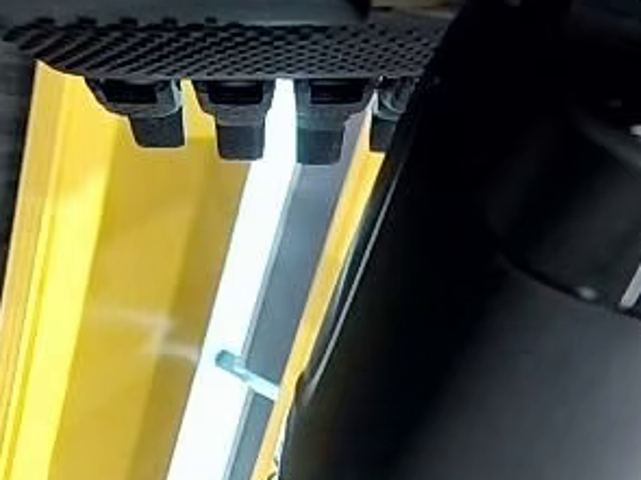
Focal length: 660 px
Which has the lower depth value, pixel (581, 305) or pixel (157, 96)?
Pixel (581, 305) is nearer the lens.
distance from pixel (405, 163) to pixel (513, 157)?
roughly 0.012 m
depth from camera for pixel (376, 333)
About 0.063 m.
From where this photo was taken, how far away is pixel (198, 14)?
Somewhere near 0.062 m.
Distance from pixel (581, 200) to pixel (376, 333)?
Straight line: 0.023 m.
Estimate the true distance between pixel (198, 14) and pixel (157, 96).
~0.080 m
